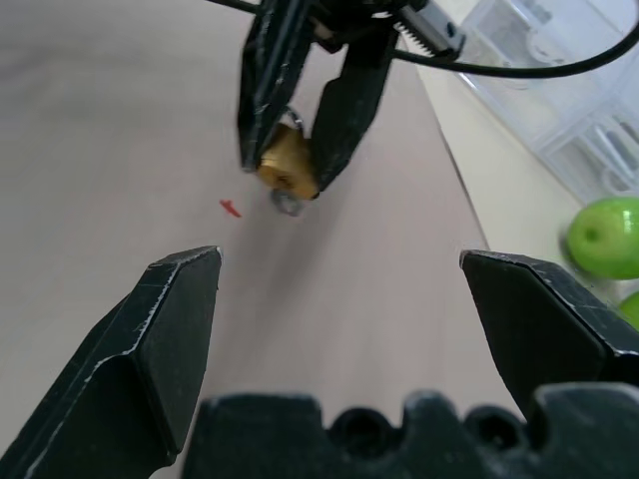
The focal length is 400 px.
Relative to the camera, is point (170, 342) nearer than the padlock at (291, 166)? yes
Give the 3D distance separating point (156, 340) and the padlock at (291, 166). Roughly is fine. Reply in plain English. Point (156, 340) and the padlock at (291, 166) sit about 83 mm from each other.
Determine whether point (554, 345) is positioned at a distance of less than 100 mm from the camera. yes
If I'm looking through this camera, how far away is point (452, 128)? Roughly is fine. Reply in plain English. The scene depth at point (452, 128) is 384 mm.
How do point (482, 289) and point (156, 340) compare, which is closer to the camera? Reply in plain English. Between point (482, 289) and point (156, 340), the one that comes first in depth is point (156, 340).
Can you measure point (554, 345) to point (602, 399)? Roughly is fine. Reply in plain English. Going straight from point (554, 345) to point (602, 399) covers 21 mm.
